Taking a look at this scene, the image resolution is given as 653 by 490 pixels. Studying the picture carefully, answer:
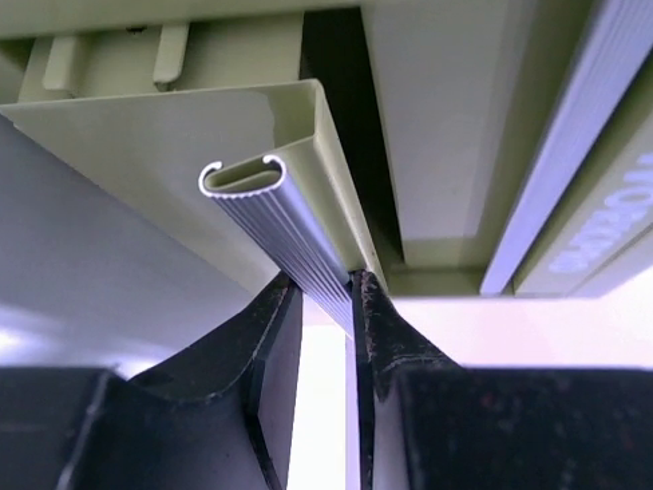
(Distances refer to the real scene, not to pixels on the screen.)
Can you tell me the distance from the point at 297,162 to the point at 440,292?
0.785 feet

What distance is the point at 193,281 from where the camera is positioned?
0.222 metres

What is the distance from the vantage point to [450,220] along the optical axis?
22.4cm

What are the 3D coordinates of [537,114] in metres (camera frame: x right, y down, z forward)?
(0.056, -0.035, 0.136)

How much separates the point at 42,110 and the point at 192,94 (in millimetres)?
30

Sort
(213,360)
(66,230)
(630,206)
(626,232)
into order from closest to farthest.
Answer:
1. (213,360)
2. (66,230)
3. (630,206)
4. (626,232)

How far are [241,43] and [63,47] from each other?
33 mm

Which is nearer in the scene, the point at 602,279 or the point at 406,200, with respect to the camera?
the point at 406,200

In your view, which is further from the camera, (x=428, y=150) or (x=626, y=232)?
(x=626, y=232)

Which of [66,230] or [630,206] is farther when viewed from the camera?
[630,206]

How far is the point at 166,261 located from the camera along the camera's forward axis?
7.87 inches

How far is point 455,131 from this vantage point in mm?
150

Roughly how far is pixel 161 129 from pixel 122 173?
2.5 cm

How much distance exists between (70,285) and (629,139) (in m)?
0.152

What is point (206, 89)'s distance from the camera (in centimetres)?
9.4

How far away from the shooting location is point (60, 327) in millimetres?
143

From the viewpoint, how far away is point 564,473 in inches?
1.47

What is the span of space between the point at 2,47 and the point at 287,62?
0.055 m

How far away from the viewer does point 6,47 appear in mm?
100

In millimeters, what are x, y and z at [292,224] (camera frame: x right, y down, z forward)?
(-6, -4, 96)

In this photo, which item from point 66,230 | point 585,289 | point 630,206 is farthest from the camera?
point 585,289

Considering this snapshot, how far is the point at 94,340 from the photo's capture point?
0.156 meters

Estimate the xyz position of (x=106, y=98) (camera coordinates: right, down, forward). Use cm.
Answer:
(-3.9, -2.6, 9.4)
